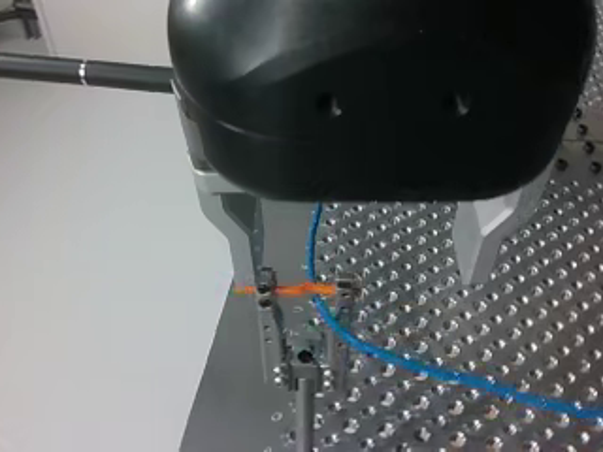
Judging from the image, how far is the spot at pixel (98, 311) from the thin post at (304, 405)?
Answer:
About 107.1 cm.
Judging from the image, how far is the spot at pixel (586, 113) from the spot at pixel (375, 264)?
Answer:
About 30.8 cm.
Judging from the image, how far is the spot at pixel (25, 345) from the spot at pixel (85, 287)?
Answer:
About 17.3 cm.
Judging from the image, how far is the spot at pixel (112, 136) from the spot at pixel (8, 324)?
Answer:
About 72.2 cm.
